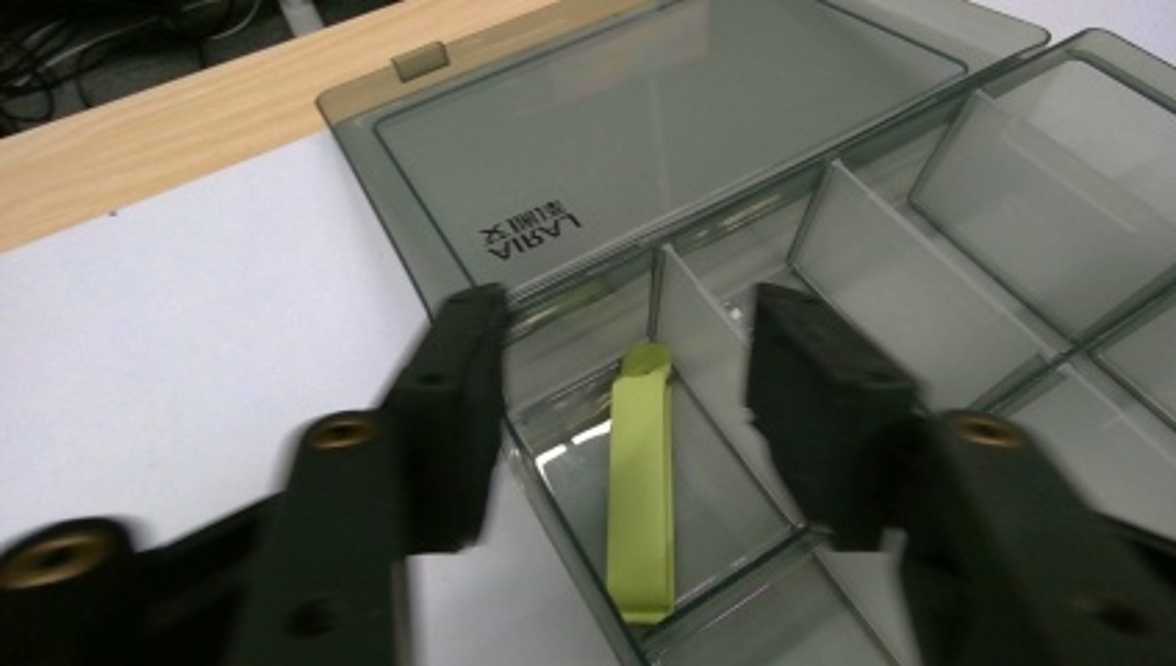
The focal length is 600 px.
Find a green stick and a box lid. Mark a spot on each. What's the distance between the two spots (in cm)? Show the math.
Green stick: at (639, 487), depth: about 13.4 cm
Box lid: at (667, 126), depth: about 20.2 cm
Difference across the image: about 10.5 cm
Depth difference = 20.2 - 13.4 = 6.8 cm
Total distance = sqrt(difference across the image^2 + depth difference^2) = sqrt(10.5^2 + 6.8^2) = 12.5 cm
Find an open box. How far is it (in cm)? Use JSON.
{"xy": [891, 265], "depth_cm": 13.9}
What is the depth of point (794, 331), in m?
0.087
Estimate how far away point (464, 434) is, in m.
0.075
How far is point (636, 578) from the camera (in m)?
0.124
